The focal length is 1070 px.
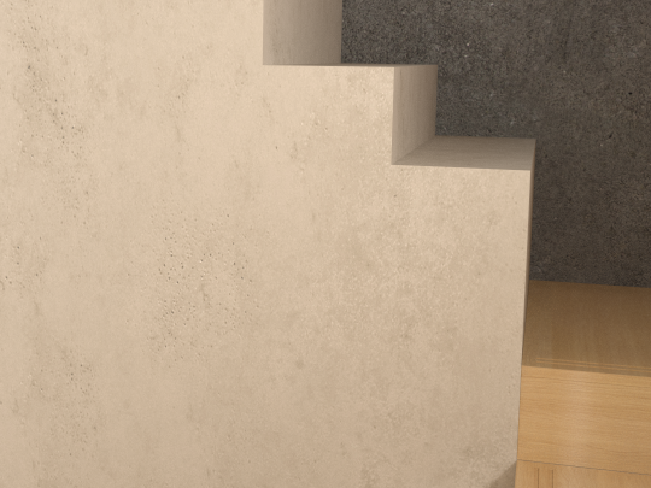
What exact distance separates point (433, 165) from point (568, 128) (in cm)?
82

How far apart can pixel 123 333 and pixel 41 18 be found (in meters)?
0.66

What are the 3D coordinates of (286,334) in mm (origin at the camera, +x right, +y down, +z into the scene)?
(-77, 176, 2095)

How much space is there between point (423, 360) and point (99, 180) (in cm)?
73

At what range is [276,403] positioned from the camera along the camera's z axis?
2.12 meters

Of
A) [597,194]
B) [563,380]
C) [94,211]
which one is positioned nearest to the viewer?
[563,380]

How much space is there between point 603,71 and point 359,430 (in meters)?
1.14

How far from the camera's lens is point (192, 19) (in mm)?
2027

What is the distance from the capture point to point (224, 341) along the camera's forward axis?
212 centimetres

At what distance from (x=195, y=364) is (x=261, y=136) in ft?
1.57

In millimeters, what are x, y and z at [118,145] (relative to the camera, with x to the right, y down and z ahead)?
(-412, -197, 2099)

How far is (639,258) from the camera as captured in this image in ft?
8.93

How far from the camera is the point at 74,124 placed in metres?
2.11

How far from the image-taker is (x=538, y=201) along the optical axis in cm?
275

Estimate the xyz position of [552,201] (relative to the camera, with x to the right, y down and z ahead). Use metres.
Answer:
(0.57, -0.11, 2.74)

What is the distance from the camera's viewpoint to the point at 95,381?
2195 mm

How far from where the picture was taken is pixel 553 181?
273 centimetres

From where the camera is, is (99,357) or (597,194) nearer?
(99,357)

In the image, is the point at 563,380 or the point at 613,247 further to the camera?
the point at 613,247

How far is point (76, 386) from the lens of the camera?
2.21 m

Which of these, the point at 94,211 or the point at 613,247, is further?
the point at 613,247

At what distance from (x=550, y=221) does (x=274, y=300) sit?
0.95m

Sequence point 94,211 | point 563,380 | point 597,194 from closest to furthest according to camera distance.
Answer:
point 563,380 → point 94,211 → point 597,194
